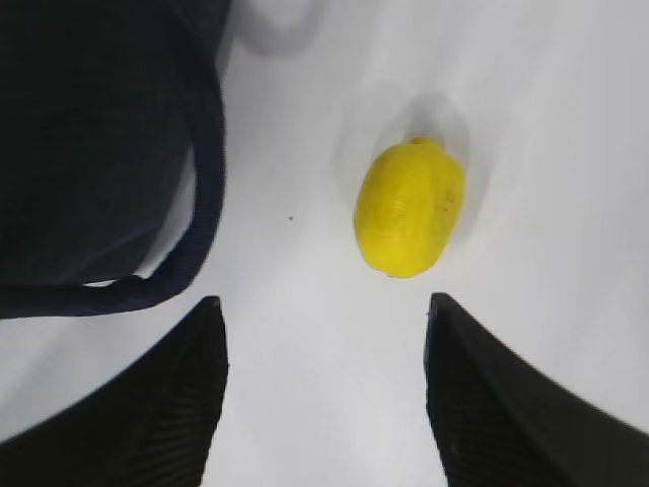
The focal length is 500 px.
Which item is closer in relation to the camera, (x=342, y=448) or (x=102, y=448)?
(x=102, y=448)

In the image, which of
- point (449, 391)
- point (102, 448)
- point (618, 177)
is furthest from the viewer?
point (618, 177)

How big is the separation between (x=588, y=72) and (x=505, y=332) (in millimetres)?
156

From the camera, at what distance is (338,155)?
0.331 m

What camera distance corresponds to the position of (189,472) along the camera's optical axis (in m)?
0.094

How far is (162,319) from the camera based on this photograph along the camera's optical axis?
38.7cm

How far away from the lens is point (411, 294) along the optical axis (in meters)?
0.321

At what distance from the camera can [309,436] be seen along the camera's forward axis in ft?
1.157

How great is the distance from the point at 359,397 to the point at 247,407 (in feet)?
0.289

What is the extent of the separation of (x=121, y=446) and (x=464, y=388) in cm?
6.0

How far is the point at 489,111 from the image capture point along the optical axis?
29.9cm

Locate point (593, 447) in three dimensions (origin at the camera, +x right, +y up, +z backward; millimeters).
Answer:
(34, -28, -63)

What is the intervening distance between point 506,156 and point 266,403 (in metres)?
0.237

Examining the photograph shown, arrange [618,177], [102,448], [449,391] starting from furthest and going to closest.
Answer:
[618,177] → [449,391] → [102,448]

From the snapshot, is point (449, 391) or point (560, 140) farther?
point (560, 140)

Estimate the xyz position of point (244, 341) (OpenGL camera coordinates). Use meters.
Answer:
(-0.060, -0.086, -0.367)

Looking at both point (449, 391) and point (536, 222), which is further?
point (536, 222)

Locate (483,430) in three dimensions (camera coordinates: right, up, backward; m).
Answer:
(0.026, -0.034, -0.084)

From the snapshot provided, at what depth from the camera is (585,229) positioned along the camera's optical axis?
285 mm

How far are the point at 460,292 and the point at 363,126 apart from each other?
0.403ft

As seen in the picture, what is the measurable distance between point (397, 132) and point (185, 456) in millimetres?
258

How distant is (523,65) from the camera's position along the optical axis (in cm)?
29.2

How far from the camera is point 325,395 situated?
0.347 metres
